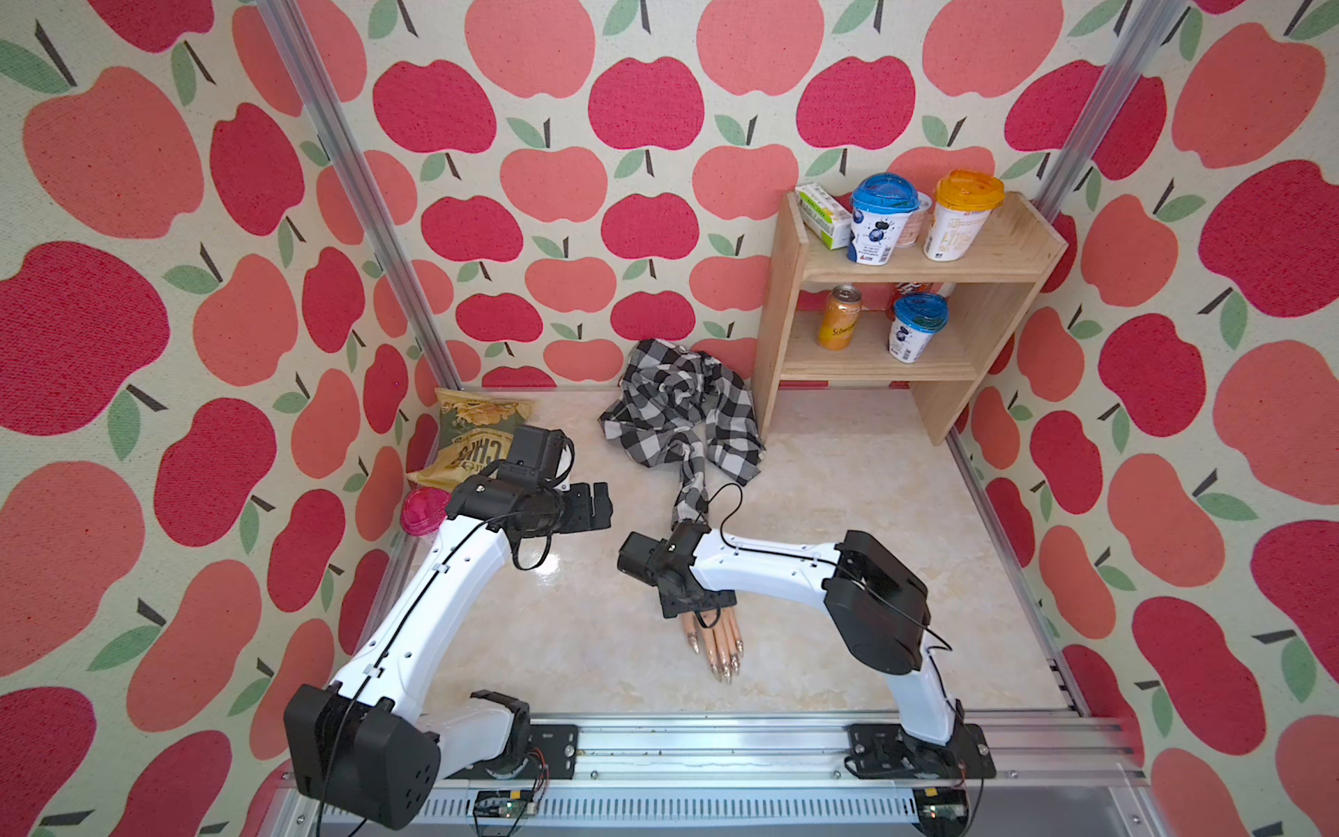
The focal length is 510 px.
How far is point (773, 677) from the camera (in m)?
0.826
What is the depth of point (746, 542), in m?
0.605
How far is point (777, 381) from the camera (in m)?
0.976
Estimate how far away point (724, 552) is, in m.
0.609
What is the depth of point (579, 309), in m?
1.108
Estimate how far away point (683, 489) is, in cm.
101.6
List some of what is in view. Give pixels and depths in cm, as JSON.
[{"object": "orange soda can", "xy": [841, 308], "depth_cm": 93.3}, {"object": "wooden two-tier shelf", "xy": [1007, 255], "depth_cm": 82.9}, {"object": "red white item behind cup", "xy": [944, 289], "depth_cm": 106.0}]
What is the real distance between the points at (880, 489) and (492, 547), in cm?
83.8
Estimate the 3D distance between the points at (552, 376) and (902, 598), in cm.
94.8
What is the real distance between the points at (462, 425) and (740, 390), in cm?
61.1
